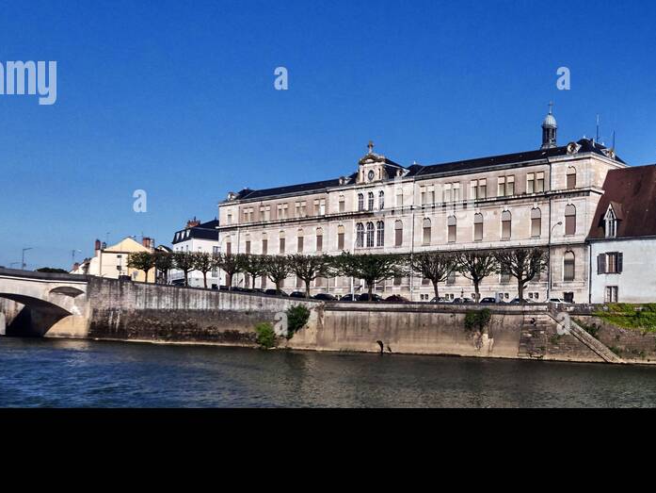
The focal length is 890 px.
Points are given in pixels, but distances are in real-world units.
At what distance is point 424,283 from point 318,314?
1171 centimetres

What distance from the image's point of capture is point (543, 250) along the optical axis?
2365 inches

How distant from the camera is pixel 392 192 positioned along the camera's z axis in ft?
236

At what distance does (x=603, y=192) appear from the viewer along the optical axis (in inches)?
2357

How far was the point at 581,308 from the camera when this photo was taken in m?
47.1

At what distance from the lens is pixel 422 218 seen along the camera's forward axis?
227 feet

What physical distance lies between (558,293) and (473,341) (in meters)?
11.0

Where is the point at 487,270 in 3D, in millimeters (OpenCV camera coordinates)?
(10681, 1583, 59196)

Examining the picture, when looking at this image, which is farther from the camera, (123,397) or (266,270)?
(266,270)

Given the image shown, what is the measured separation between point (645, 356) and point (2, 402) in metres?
29.6

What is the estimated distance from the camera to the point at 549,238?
198 feet

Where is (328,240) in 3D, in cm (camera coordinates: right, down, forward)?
(12, -49, 7680)

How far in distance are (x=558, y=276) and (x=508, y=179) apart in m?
8.44

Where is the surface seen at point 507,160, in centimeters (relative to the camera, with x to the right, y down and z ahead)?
(1330, -636, 6507)

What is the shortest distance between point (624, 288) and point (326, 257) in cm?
2357

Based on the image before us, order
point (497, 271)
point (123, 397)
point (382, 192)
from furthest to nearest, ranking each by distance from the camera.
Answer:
point (382, 192), point (497, 271), point (123, 397)

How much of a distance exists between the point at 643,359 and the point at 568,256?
16800 millimetres

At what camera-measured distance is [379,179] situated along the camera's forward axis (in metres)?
73.3

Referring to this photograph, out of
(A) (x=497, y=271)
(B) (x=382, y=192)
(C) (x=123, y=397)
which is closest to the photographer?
(C) (x=123, y=397)

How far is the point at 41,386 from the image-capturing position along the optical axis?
115 feet

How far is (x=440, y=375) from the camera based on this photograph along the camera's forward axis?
39.0 metres

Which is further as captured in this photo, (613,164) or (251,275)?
(251,275)

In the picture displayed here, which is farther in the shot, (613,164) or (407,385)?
(613,164)
